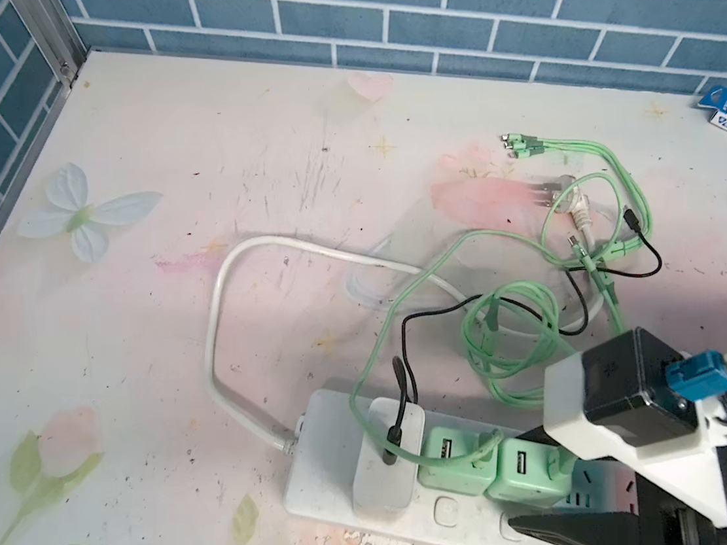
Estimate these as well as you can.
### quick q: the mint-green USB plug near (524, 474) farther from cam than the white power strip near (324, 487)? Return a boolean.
false

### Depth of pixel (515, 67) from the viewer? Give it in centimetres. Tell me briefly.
The estimated depth of pixel (515, 67) from the camera is 56.8 cm.

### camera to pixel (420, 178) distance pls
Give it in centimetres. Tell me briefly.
The z-distance from the camera to pixel (420, 178) is 45.6 cm.

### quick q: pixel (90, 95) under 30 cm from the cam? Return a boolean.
false

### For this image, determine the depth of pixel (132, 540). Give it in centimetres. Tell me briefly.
From where the picture was taken, pixel (132, 540) is about 28.4 cm away.

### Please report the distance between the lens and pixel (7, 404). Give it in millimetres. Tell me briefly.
Relative to the camera, pixel (7, 404) sits at a depth of 336 mm.

